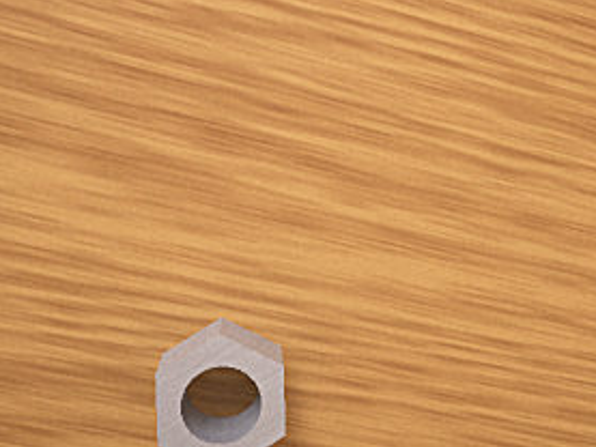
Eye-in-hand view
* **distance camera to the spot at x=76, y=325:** 8.4 in
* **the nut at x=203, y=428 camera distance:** 8.2 in
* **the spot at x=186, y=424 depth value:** 7.9 in
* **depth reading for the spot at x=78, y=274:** 8.3 in
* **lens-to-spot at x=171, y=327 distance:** 8.4 in
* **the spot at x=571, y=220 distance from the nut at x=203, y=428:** 4.7 in
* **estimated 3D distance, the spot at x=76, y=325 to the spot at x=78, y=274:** 0.6 in
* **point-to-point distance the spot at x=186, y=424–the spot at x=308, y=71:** 3.9 in
